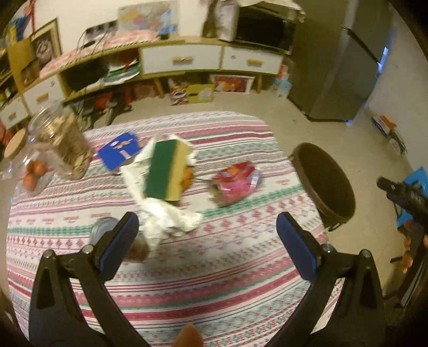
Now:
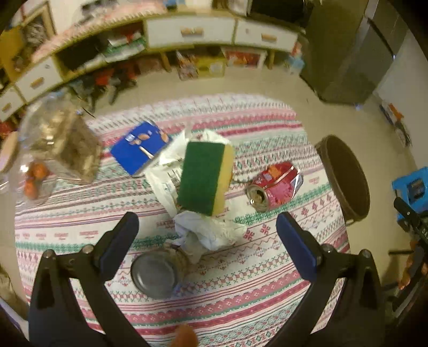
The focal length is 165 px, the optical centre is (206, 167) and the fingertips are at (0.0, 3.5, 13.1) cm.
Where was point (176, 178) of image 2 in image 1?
[146, 174]
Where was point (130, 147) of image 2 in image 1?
[113, 150]
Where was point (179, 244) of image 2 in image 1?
[141, 230]
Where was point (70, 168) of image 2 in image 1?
[64, 161]
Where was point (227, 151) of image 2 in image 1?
[182, 147]
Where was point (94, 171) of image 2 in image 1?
[83, 169]
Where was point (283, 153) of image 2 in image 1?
[248, 157]
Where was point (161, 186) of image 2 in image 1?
[133, 180]
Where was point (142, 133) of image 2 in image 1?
[124, 140]
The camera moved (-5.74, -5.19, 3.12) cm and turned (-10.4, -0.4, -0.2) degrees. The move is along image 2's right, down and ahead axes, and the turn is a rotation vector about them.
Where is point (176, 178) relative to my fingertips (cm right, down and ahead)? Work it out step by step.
Same point in image 1: (146, 174)
Lens distortion: small
Without the rotation = (146, 174) rotated by (10.4, 0.4, 0.2) degrees = (147, 144)
Parallax in y = 144 - 178 = -34 px
Pixels from centre = 144 - 167 = -23 px
Depth = (focal length * move down - pixels from centre * move ahead) / parallax = (165 * (-5.19) - (-23) * 3.12) / (-34) = (-856.35 - (-71.76)) / (-34) = -784.59 / (-34) = 23.1 cm
Right of the camera = (x - centre x) * depth / focal length = (176 - 206) * 23.1 / 165 = -4.2 cm
Down from the camera = (y - centre y) * depth / focal length = (178 - 167) * 23.1 / 165 = 1.5 cm
From the fingertips = (right, down, depth) - fingertips = (-4.2, 1.5, 23.1) - (0.0, 3.5, 13.1) = (-4.2, -2.0, 10.0) cm
Between the fingers? no
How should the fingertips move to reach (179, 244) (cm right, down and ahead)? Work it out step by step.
Same point in image 1: (141, 230)
Lens distortion: large, but it has little effect on this depth
Without the rotation = (141, 230) rotated by (10.4, 0.4, 0.2) degrees = (145, 197)
Parallax in y = 197 - 244 = -47 px
Pixels from centre = 197 - 167 = 30 px
Depth = (focal length * move down - pixels from centre * move ahead) / parallax = (165 * (-5.19) - 30 * 3.12) / (-47) = (-856.35 - 93.6) / (-47) = -949.95 / (-47) = 20.2 cm
Right of the camera: about -3.7 cm
Down from the camera: about 10.3 cm
From the fingertips = (right, down, depth) - fingertips = (-3.7, 10.3, 20.2) - (0.0, 3.5, 13.1) = (-3.7, 6.8, 7.1) cm
Between the fingers? no
